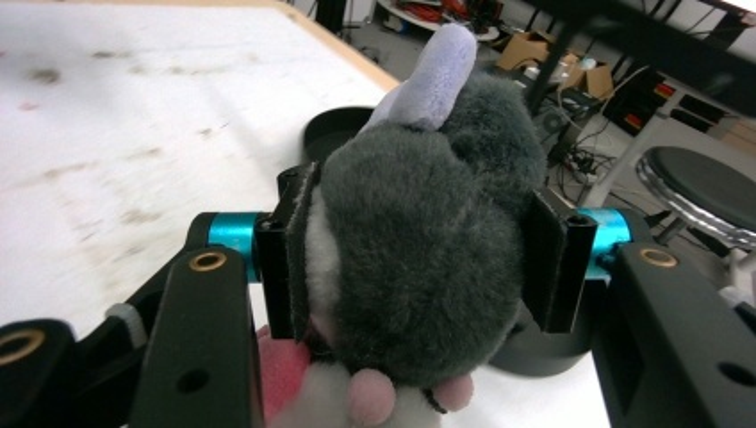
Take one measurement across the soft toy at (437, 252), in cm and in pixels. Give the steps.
True size ≈ 5.6 cm
Edge pixels: (310, 205), (520, 283)
Size in the image = √((520 - 310)² + (283 - 205)²) = 224 px
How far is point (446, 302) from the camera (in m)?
0.09
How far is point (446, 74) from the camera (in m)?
0.10
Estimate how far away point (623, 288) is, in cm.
7.2
